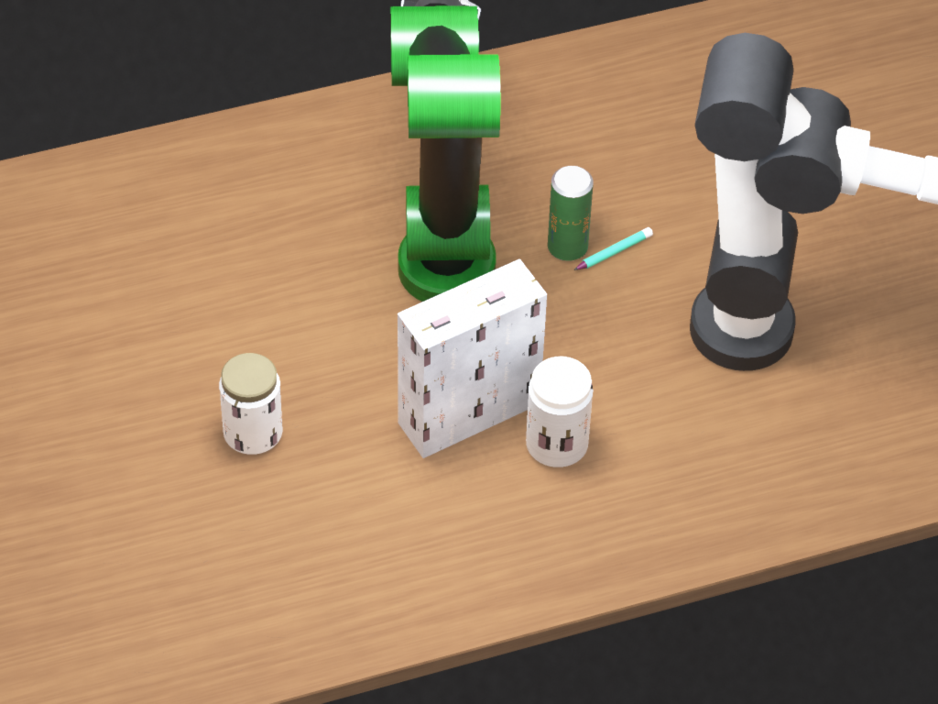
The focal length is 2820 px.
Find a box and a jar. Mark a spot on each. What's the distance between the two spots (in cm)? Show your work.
Box: at (469, 357), depth ≈ 335.7 cm
Jar: at (250, 403), depth ≈ 338.3 cm
Gap in the image plane ≈ 26.8 cm
Depth gap = 338.3 − 335.7 = 2.6 cm
Straight-line distance = √(gap in the image plane² + depth gap²) = √(26.8² + 2.6²) = 26.9 cm
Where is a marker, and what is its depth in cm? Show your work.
Pixel: (615, 248)
Edge pixels: (574, 269), (651, 230)
Apparent size = √((651 − 574)² + (269 − 230)²) = 86 px
Actual size ≈ 11.9 cm
Depth = focal length × actual size ÷ apparent size = 2820 × 11.9 ÷ 86 = 390.2 cm
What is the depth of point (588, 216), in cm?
360.8
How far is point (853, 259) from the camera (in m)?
3.673
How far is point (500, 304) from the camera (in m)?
3.336
